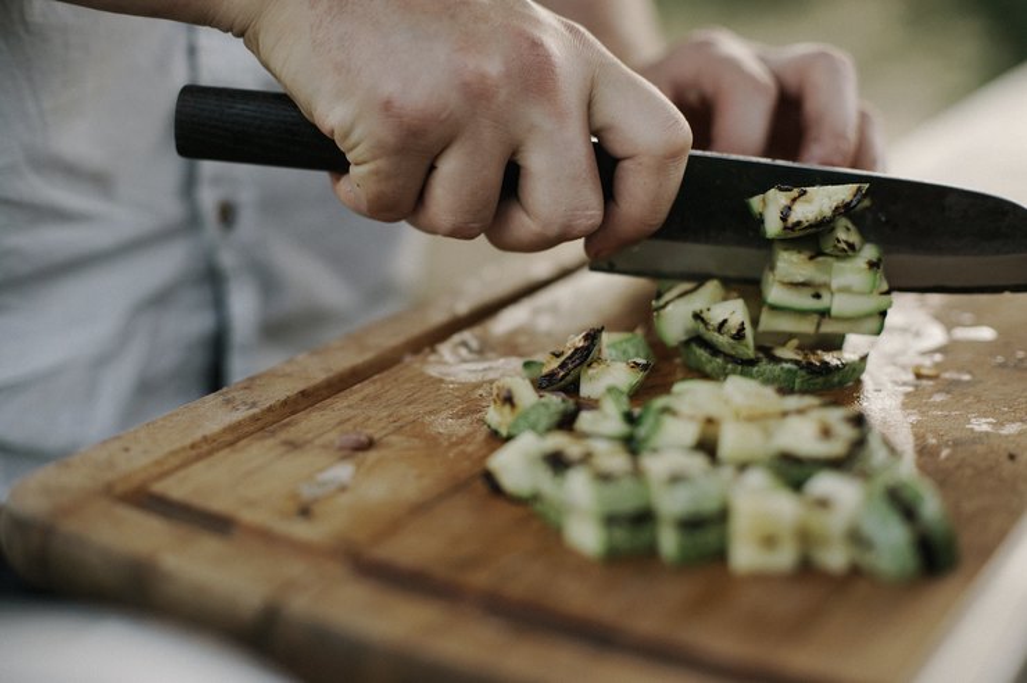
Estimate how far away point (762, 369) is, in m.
0.509
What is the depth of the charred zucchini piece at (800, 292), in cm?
51.9
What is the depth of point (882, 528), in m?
0.408
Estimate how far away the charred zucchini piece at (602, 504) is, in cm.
41.7
